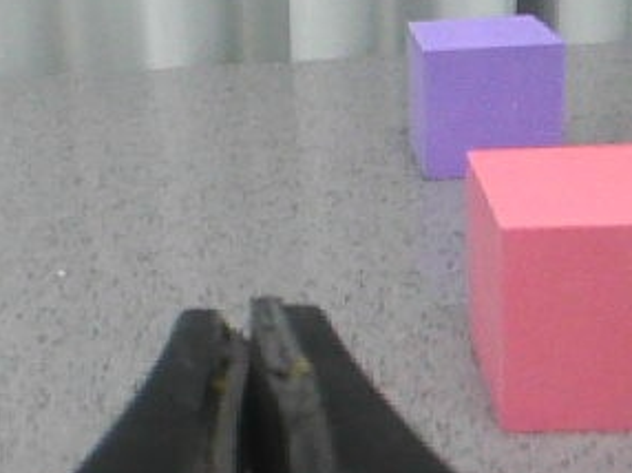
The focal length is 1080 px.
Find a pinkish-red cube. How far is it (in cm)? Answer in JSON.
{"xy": [604, 246], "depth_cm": 27.8}
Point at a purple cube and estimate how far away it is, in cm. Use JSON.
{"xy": [487, 76], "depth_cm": 47.2}
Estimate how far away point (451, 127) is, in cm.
47.9
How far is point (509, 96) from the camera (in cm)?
47.4
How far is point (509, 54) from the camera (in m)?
0.468
